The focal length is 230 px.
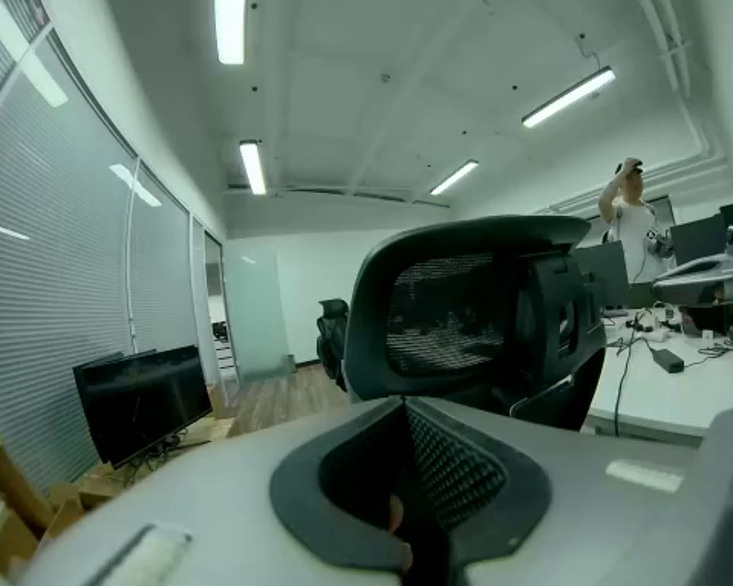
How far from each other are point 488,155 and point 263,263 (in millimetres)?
4138

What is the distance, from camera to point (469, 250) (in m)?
0.164

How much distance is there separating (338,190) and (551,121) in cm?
370.5

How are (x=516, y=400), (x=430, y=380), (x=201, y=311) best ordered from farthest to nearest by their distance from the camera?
(x=201, y=311), (x=430, y=380), (x=516, y=400)

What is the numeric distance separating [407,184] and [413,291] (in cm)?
465.8

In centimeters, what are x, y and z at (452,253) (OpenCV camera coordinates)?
(6.5, -3.1, 16.7)

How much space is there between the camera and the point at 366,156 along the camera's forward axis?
10.349 feet

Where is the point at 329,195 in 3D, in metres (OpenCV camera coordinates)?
(-0.721, -1.846, 4.186)

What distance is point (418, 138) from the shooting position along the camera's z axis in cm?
289.8

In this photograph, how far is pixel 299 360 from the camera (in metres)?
3.731

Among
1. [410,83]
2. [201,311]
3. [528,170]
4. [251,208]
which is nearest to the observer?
[410,83]

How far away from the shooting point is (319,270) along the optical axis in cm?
397.8

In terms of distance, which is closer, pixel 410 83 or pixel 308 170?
pixel 410 83

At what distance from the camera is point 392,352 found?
20.3 centimetres

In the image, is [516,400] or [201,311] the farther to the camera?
[201,311]

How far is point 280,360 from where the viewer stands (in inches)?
143.32

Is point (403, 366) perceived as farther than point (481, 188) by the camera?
No

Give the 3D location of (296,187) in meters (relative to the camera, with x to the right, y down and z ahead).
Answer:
(-1.246, -1.812, 3.766)

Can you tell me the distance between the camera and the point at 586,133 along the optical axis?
189.6 centimetres

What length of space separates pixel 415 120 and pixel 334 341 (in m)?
2.854

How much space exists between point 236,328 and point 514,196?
5.081 metres

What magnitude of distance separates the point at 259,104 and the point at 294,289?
2681mm

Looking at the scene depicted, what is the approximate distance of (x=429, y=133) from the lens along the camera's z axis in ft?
9.154
